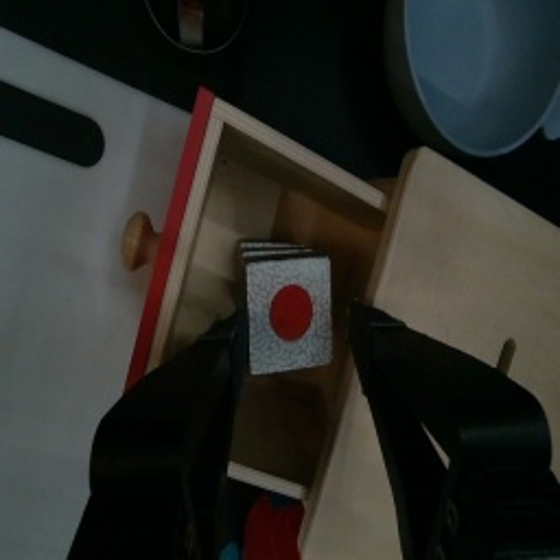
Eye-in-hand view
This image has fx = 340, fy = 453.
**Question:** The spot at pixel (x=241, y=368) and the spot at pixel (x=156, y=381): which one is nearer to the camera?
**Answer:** spot at pixel (x=156, y=381)

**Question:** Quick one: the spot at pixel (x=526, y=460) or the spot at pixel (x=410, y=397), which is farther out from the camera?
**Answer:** spot at pixel (x=410, y=397)

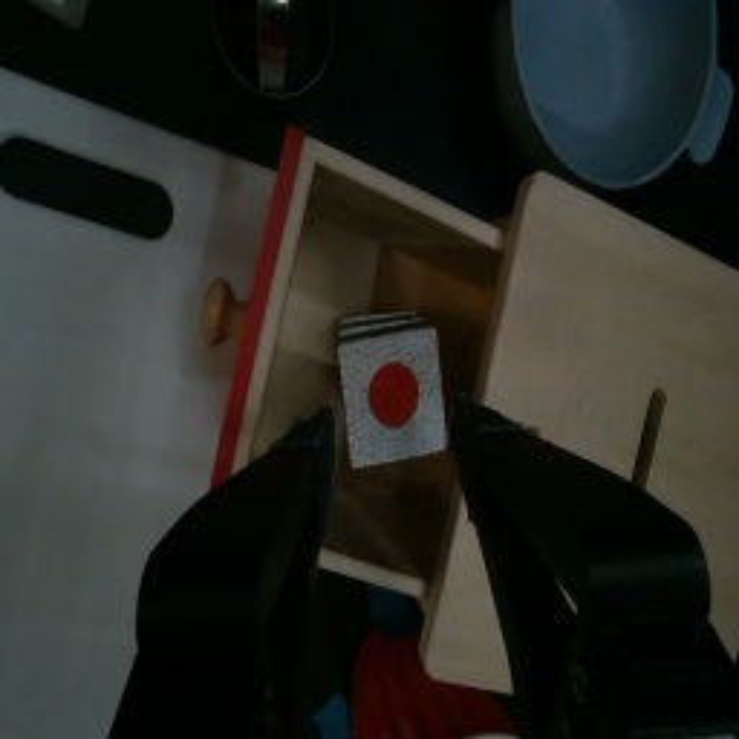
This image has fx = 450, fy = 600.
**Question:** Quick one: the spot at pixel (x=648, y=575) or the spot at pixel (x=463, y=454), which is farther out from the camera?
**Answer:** spot at pixel (x=463, y=454)

